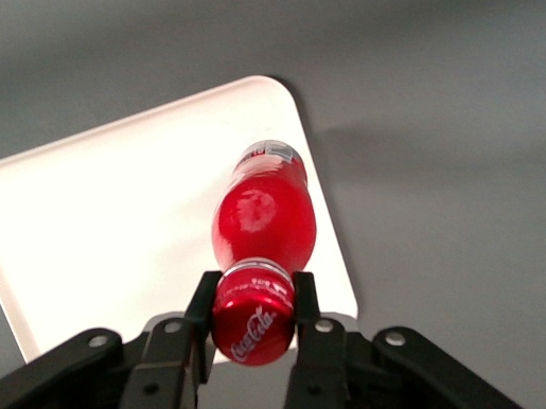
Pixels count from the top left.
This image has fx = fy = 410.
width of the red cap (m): 0.024
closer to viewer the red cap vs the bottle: red cap
